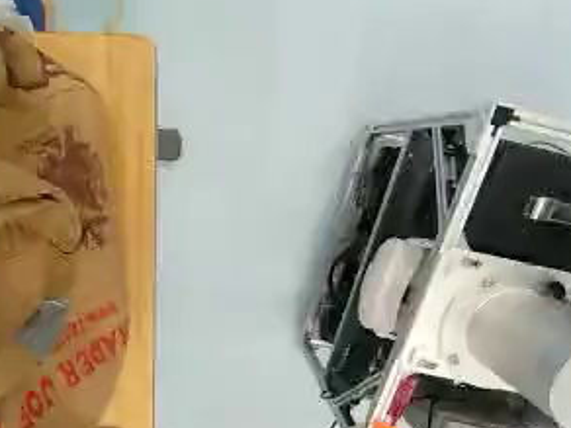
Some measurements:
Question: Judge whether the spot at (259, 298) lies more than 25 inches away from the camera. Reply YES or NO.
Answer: YES

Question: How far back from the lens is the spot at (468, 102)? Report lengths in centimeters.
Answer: 132.0 centimeters

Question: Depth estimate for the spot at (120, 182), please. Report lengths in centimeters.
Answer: 48.5 centimeters

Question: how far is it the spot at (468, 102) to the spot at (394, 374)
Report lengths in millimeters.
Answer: 824 millimeters

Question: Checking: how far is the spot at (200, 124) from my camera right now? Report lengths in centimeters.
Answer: 120.4 centimeters

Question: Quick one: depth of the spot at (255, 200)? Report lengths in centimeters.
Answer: 125.0 centimeters

